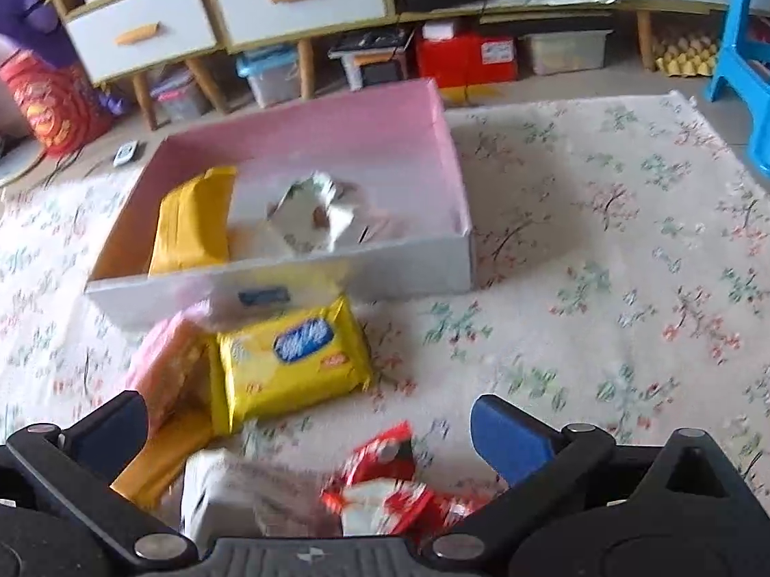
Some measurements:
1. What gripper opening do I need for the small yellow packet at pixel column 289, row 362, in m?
Roughly 0.052 meters.
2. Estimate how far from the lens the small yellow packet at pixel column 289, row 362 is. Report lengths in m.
About 0.264 meters.
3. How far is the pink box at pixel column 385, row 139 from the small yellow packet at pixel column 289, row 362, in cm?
Close to 24.0 centimeters.
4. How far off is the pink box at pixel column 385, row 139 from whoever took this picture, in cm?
Depth: 42.5 centimeters.
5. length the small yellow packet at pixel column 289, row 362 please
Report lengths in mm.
Best guess, 80 millimeters.
